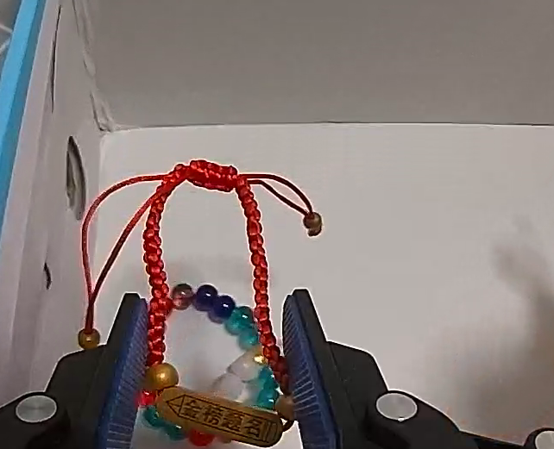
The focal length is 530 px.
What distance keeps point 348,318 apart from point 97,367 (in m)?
0.151

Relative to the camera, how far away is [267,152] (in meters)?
0.264

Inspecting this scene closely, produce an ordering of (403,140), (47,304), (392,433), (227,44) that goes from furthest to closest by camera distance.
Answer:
(403,140) > (227,44) > (47,304) > (392,433)

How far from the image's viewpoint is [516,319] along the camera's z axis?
23.6 cm

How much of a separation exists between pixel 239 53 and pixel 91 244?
0.351 feet

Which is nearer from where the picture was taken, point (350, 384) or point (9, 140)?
point (350, 384)

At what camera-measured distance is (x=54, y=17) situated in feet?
0.489

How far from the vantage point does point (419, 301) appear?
0.770 feet

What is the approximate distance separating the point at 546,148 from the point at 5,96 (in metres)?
0.296

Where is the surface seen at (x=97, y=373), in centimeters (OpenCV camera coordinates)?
(-3.1, 2.7, 8.8)

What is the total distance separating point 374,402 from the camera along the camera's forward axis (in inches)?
3.21

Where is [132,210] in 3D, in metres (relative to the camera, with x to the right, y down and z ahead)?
(-0.066, -0.006, 0.237)

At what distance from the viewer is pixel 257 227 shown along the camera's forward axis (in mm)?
147

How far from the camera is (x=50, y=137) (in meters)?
0.155

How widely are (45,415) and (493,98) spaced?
27.8cm

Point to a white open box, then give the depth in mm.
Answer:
(347, 25), 222 mm

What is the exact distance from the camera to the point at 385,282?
0.778 ft

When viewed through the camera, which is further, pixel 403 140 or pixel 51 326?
pixel 403 140
